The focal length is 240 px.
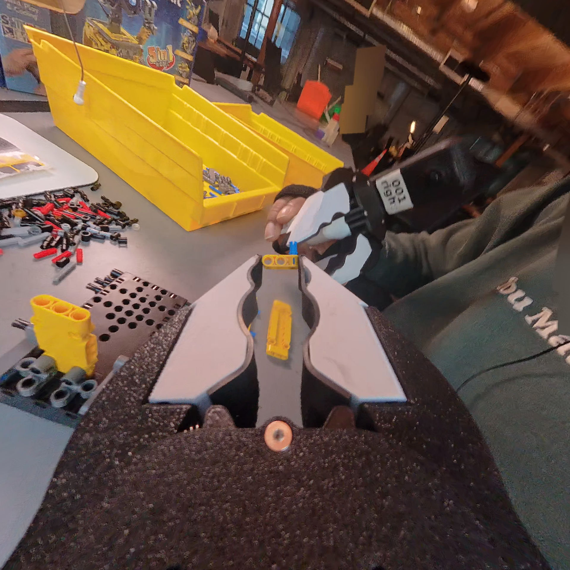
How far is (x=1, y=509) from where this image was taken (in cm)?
11.2

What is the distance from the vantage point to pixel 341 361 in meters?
0.07

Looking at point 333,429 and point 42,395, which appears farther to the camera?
point 42,395

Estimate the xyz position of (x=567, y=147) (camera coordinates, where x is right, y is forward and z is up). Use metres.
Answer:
(5.513, 4.662, 2.677)

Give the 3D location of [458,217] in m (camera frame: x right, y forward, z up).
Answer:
(1.720, 2.371, 0.673)

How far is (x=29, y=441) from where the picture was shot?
13.0cm

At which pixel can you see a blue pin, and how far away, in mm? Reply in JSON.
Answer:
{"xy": [293, 246], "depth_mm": 157}

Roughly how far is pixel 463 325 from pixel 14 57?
0.67m

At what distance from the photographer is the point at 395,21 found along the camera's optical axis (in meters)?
4.58

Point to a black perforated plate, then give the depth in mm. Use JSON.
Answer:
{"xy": [129, 311], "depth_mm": 182}

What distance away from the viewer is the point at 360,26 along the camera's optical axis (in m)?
4.65

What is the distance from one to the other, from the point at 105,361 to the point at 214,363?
0.12 meters

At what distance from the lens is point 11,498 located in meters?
0.12

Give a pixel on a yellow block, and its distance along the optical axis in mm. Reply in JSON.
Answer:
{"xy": [61, 327], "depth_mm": 110}

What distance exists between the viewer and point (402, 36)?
4.61 meters

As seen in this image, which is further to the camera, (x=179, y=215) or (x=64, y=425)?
(x=179, y=215)

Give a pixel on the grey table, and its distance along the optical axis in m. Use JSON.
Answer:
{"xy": [185, 253], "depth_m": 0.287}

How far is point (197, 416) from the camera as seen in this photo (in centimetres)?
6.2

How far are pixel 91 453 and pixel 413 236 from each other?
0.46 m

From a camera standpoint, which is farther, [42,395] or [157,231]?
[157,231]

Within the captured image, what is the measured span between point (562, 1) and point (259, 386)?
4.82 m

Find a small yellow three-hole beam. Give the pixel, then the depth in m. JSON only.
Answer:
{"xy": [279, 261], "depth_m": 0.150}

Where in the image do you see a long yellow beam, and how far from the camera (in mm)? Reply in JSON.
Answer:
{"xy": [279, 333], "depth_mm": 262}
